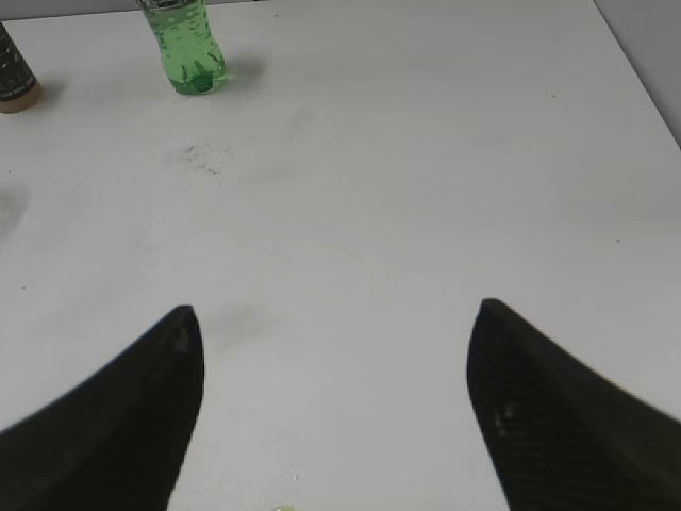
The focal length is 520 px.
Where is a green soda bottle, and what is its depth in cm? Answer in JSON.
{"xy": [193, 58], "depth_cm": 50.9}
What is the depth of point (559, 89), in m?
0.508
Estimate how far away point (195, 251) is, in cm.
42.1
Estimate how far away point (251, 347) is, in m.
0.370
